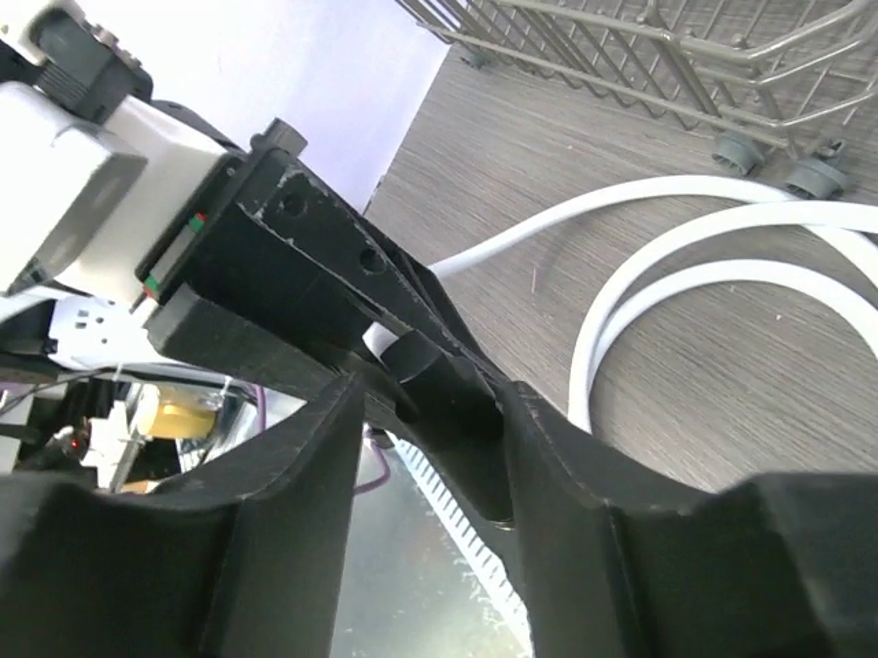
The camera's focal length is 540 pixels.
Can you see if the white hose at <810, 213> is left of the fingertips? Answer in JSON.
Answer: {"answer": false}
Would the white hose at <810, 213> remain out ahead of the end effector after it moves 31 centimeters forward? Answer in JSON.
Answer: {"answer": false}
